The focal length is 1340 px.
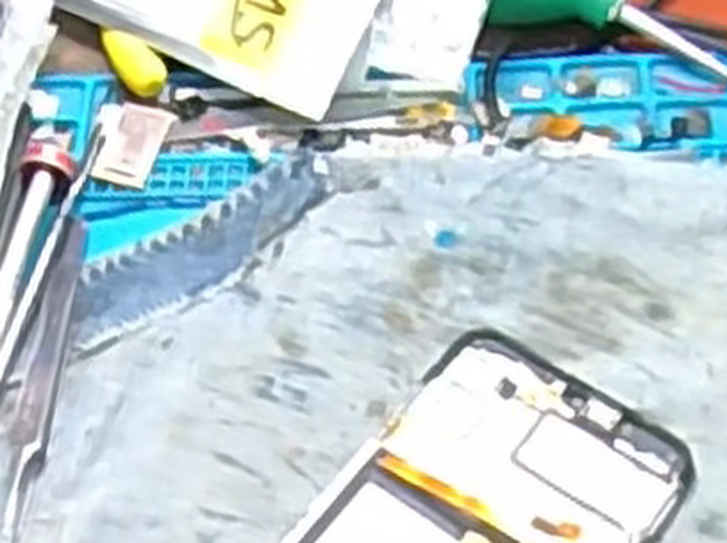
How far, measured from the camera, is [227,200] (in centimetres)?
41.3

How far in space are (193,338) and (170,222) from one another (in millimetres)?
43

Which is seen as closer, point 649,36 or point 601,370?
point 601,370

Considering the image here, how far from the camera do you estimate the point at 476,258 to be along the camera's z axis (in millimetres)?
402

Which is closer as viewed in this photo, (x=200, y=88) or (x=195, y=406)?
(x=195, y=406)

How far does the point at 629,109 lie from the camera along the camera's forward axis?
428 millimetres

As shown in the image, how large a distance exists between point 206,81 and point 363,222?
76 mm

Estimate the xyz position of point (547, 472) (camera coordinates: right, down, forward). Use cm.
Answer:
(4.8, 5.2, 35.6)

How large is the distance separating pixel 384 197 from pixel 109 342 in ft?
0.31

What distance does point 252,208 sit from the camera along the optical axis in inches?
16.17

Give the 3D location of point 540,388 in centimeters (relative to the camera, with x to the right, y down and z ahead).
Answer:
(4.8, 3.2, 37.0)

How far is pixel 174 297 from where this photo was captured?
0.39 meters

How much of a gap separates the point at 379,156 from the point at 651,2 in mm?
110

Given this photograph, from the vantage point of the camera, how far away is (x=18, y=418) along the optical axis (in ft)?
1.20

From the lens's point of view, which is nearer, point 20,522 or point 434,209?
point 20,522

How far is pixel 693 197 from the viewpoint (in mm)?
404

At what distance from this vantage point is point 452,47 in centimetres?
40.9

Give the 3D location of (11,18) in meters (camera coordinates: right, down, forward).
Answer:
(-0.113, -0.081, 0.424)

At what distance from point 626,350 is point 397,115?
0.11m

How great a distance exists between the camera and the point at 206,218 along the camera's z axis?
0.41 m

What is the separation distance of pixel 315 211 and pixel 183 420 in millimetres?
80
